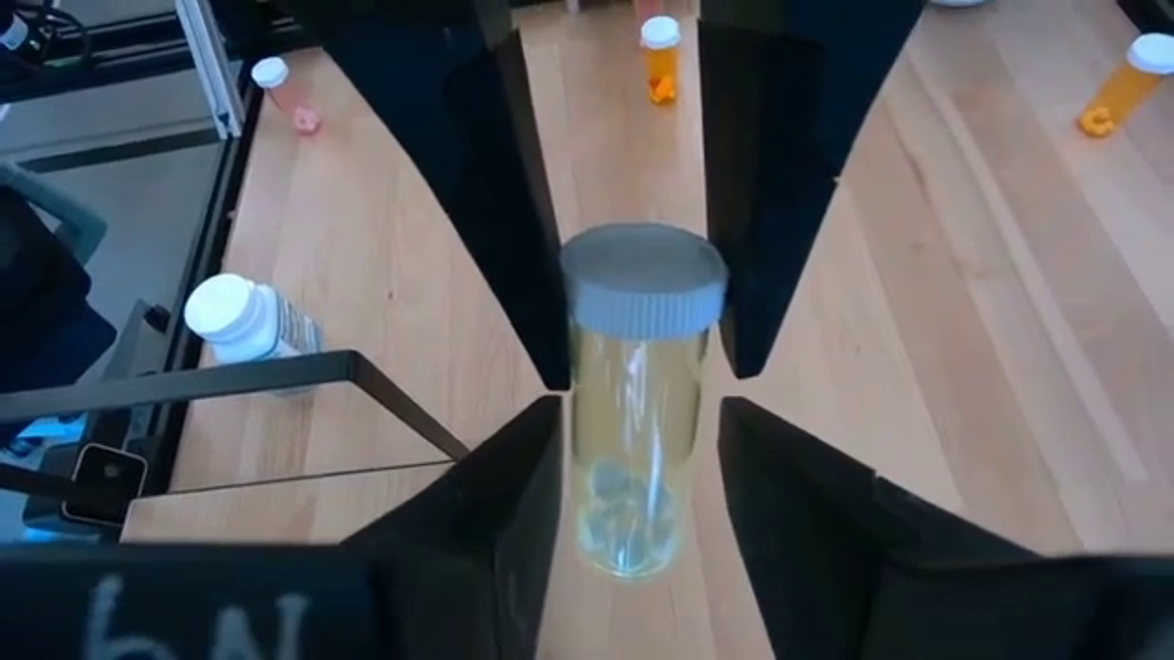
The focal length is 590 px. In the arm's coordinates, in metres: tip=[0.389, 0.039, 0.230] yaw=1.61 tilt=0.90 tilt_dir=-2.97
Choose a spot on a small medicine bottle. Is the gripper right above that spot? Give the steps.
Small medicine bottle: at (642, 268)
Spot straight below the gripper: (640, 426)
Offset right in the image ≈ 0.003 m
Offset up in the image ≈ 0.012 m
Image right, in the arm's axes = (cos(yaw), sin(yaw)) = (cos(1.61), sin(1.61)) = (-0.039, 0.999)
Image up, in the arm's axes = (-sin(yaw), cos(yaw)) = (-0.999, -0.039)
Move = offset right · image right + offset up · image up = 0.003 · (-0.039, 0.999) + 0.012 · (-0.999, -0.039) = (-0.012, 0.003) m
Target = tip + move = (0.389, 0.039) + (-0.012, 0.003) = (0.377, 0.042) m
Length of the move = √((-0.012)² + 0.003²) = 0.012 m
Lined up (within 0.02 m)? 0.012 < 0.02, so yes
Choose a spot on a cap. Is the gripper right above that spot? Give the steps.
Cap: at (663, 28)
Spot straight below the gripper: (640, 426)
Offset right in the image ≈ 0.020 m
Offset up in the image ≈ 0.364 m
Image right, in the arm's axes = (cos(yaw), sin(yaw)) = (cos(1.61), sin(1.61)) = (-0.039, 0.999)
Image up, in the arm's axes = (-sin(yaw), cos(yaw)) = (-0.999, -0.039)
Move = offset right · image right + offset up · image up = 0.020 · (-0.039, 0.999) + 0.364 · (-0.999, -0.039) = (-0.364, 0.006) m
Target = tip + move = (0.389, 0.039) + (-0.364, 0.006) = (0.025, 0.045) m
Length of the move = √((-0.364)² + 0.006²) = 0.364 m
Lined up (within 0.02 m)? 0.364 ≥ 0.02, so no
